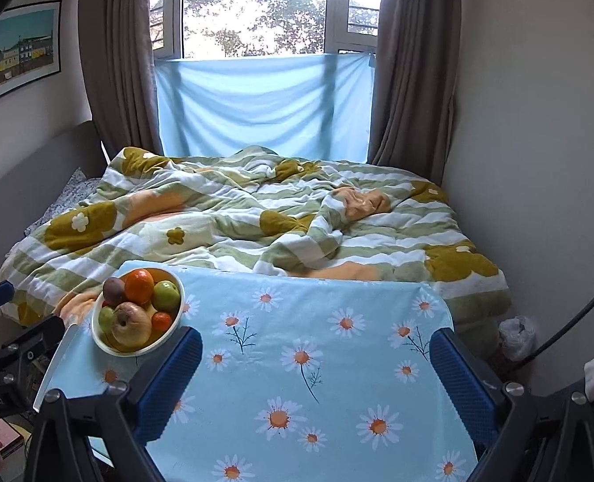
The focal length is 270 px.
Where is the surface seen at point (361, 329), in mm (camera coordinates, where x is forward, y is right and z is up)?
(414, 104, -144)

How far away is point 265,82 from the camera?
135.8 centimetres

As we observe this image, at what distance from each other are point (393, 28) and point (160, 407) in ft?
4.877

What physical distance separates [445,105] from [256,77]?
1044mm

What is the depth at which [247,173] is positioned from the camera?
121.0 cm

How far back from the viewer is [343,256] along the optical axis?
2.725 ft

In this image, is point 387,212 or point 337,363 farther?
point 387,212

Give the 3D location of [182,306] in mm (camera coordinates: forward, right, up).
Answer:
(406, -188, -104)

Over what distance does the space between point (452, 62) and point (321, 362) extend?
1473 mm

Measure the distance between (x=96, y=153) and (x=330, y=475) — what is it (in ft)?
6.158

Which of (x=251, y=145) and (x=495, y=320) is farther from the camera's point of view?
(x=251, y=145)

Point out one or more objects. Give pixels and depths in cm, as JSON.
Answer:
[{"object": "wall", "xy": [534, 174], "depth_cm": 63.1}, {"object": "small bagged bin", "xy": [518, 337], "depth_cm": 61.0}, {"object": "bowl", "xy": [105, 344], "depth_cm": 35.1}, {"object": "cloth", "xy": [313, 394], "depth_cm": 33.0}]

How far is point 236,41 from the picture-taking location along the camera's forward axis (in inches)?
48.28

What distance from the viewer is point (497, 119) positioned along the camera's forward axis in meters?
0.799

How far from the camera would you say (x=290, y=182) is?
1.209 metres

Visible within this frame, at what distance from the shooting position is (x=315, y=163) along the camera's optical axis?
4.363 ft

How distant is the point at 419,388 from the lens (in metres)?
0.324
